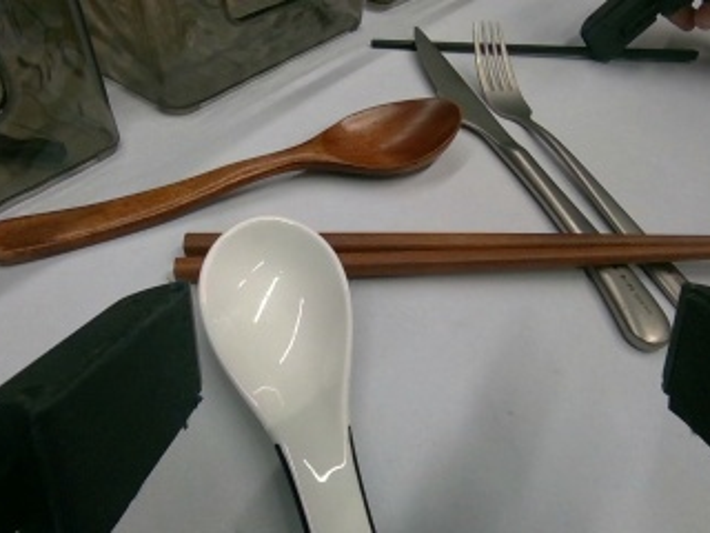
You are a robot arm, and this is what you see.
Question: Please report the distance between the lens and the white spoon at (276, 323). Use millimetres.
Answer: Roughly 140 millimetres from the viewpoint.

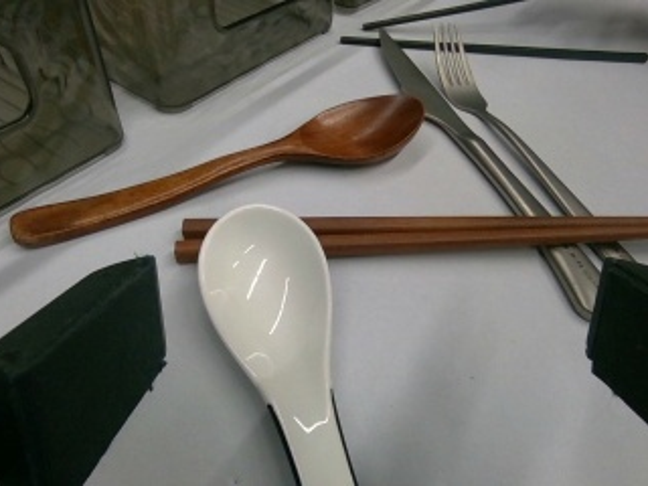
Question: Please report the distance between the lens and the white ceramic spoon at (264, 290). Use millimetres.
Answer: Roughly 147 millimetres from the viewpoint.

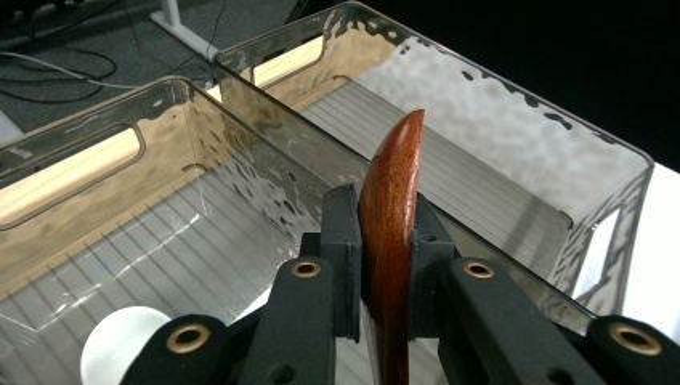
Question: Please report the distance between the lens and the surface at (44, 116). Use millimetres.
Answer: Roughly 1126 millimetres from the viewpoint.

